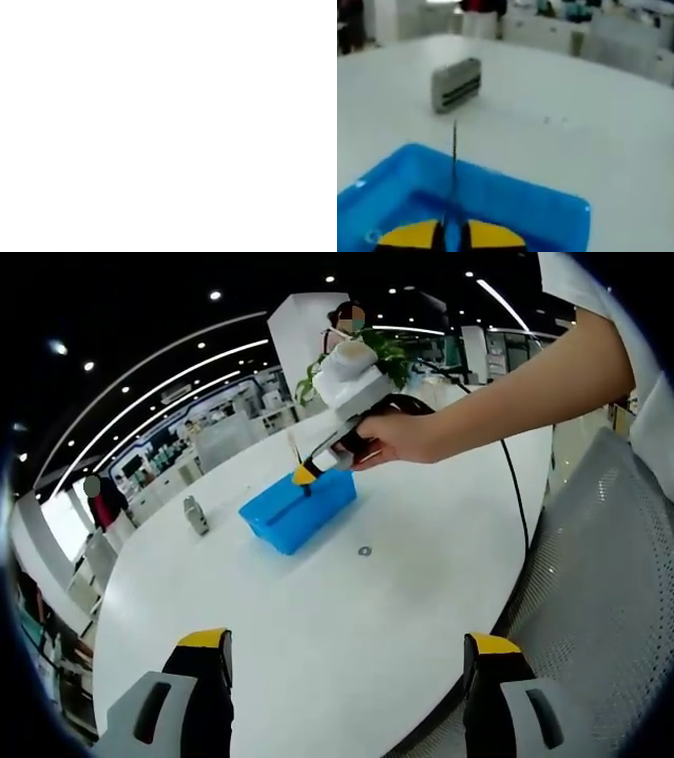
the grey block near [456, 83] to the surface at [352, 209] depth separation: 0.23 meters
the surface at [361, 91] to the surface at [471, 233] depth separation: 0.33 meters
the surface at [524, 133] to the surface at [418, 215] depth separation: 0.16 meters
